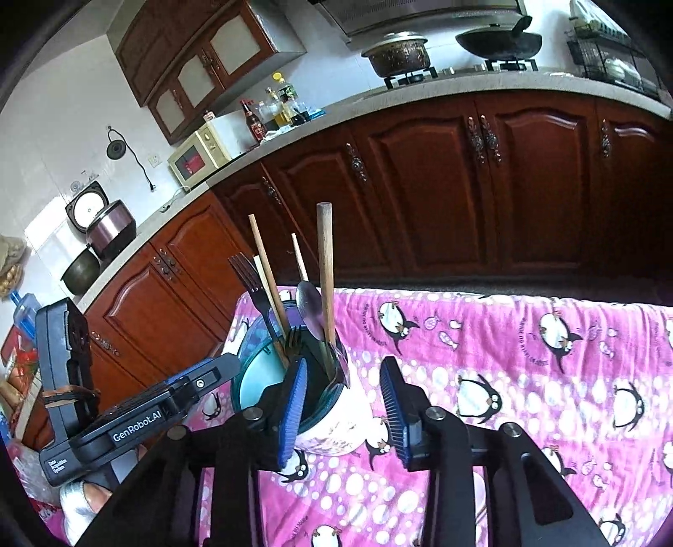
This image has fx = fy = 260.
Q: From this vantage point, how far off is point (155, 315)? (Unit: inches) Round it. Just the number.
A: 36
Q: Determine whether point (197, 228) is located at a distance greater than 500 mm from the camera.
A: yes
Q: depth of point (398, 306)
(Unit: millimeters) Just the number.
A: 308
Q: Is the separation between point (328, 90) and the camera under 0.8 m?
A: no
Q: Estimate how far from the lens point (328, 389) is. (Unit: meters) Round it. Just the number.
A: 0.19
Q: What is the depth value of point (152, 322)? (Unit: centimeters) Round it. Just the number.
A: 91
